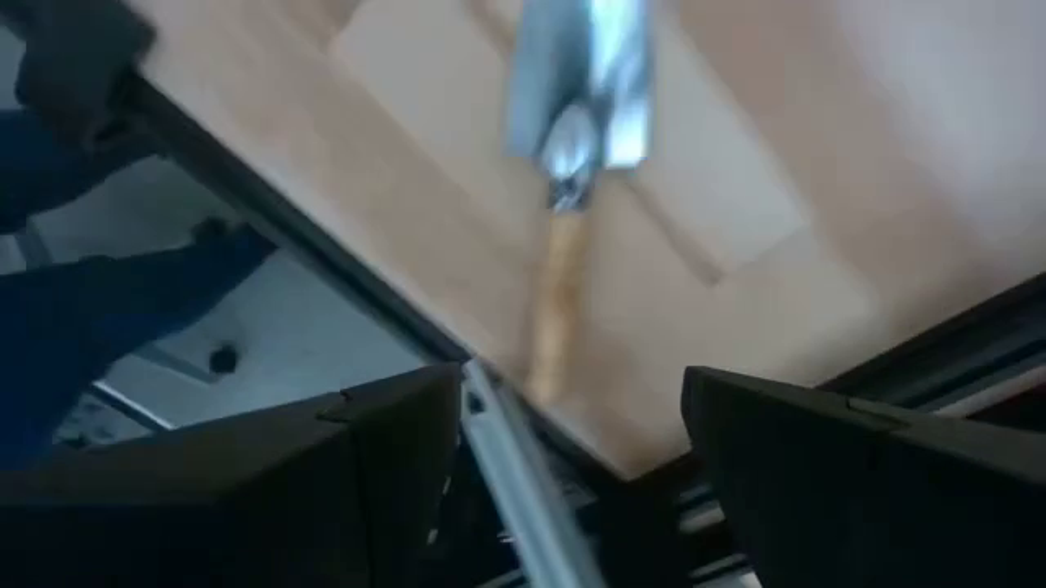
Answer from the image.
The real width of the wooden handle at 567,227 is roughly 17 mm.
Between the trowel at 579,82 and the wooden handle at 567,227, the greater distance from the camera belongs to the wooden handle.
